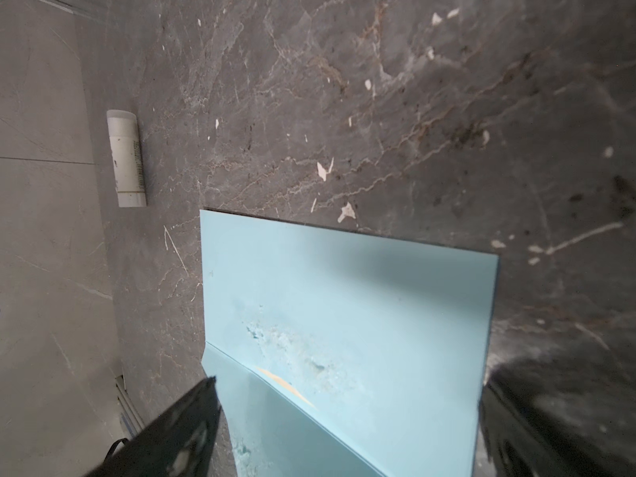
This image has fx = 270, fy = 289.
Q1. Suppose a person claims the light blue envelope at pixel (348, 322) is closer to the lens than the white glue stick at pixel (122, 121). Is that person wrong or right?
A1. right

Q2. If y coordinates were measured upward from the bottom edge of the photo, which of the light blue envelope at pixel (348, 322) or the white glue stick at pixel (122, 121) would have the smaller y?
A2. the light blue envelope

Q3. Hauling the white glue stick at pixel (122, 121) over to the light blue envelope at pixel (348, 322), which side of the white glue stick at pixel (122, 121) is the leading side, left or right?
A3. right

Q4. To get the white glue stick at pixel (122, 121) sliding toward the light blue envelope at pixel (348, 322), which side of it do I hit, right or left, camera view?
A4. left

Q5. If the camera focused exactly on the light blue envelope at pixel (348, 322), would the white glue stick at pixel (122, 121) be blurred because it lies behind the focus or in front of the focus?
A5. behind the focus

